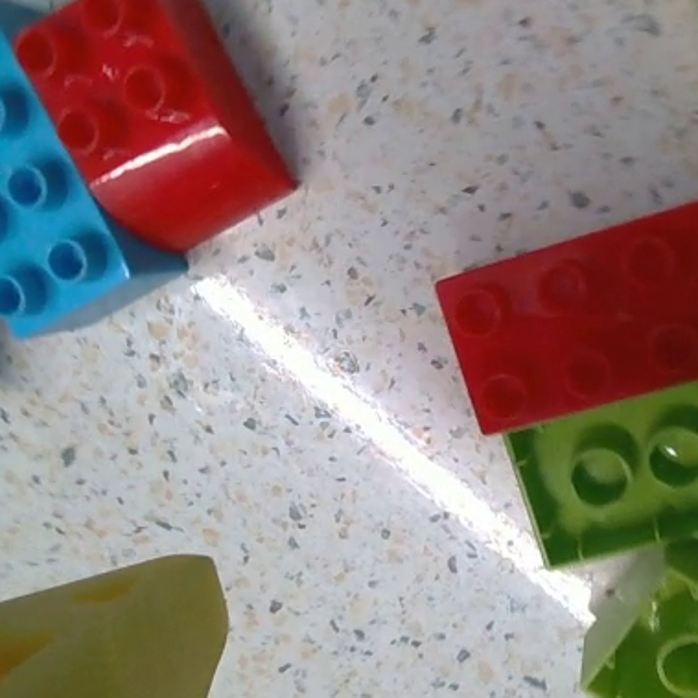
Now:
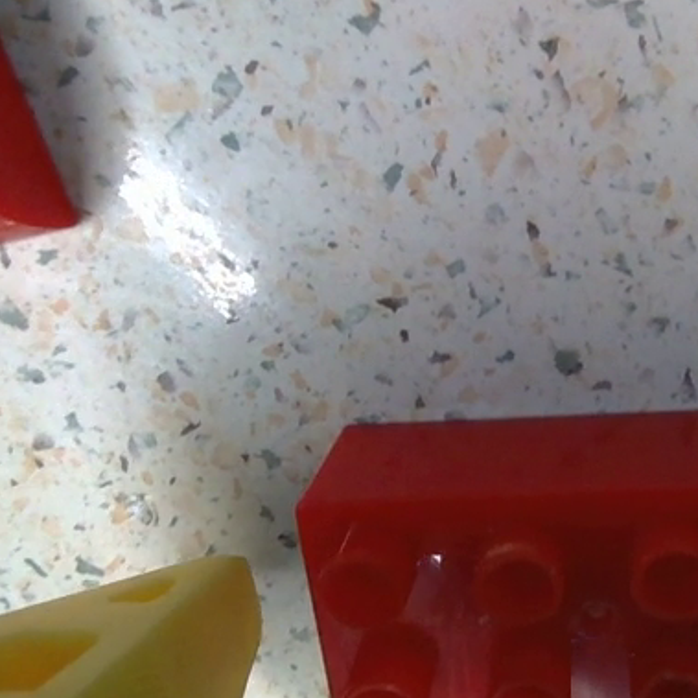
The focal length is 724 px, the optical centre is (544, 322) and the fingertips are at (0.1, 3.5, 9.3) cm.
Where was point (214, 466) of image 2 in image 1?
[386, 322]
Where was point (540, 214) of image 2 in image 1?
[542, 115]
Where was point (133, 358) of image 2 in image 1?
[333, 263]
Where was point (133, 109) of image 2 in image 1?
[317, 117]
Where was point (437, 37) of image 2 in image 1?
[465, 35]
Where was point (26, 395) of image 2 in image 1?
[277, 301]
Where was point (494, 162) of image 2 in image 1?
[510, 93]
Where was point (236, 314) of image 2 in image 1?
[386, 219]
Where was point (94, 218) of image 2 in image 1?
[304, 183]
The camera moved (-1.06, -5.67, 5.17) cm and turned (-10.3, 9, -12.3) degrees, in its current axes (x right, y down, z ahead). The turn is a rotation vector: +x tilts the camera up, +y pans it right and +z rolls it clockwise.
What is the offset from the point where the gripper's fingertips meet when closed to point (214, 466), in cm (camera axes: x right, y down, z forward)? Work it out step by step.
Same point in image 1: (386, 322)
Lens distortion: small
Corrected for the turn = (386, 322) rotated by (10.3, -9, 12.3) degrees = (276, 139)
Disparity in y = 139 - 466 = -327 px
Pixels from centre = 139 - 322 = -183 px
Depth = (focal length * move down - pixels from centre * move ahead) / disparity = (724 * (-5.67) - (-183) * 5.17) / (-327) = (-4105.08 - (-946.11)) / (-327) = -3158.97 / (-327) = 9.7 cm
Right of the camera = (x - centre x) * depth / focal length = (214 - 544) * 9.7 / 724 = -4.4 cm
Down from the camera = (y - centre y) * depth / focal length = (466 - 322) * 9.7 / 724 = 1.9 cm
From the fingertips = (right, down, depth) - fingertips = (-4.4, 1.9, 9.7) - (0.1, 3.5, 9.3) = (-4.5, -1.6, 0.4) cm
Between the fingers? maybe
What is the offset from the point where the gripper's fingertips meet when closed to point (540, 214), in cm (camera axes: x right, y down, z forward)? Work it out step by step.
Same point in image 1: (542, 115)
Lens distortion: small
Corrected for the turn = (542, 115) rotated by (10.3, -9, 12.3) degrees = (486, -45)
Disparity in y = -45 - 214 = -259 px
Pixels from centre = -45 - 322 = -367 px
Depth = (focal length * move down - pixels from centre * move ahead) / disparity = (724 * (-5.67) - (-367) * 5.17) / (-259) = (-4105.08 - (-1897.39)) / (-259) = -2207.69 / (-259) = 8.5 cm
Right of the camera = (x - centre x) * depth / focal length = (540 - 544) * 8.5 / 724 = 0.0 cm
Down from the camera = (y - centre y) * depth / focal length = (214 - 322) * 8.5 / 724 = -1.3 cm
From the fingertips = (right, down, depth) - fingertips = (0.0, -1.3, 8.5) - (0.1, 3.5, 9.3) = (-0.1, -4.8, -0.8) cm
Between the fingers? no
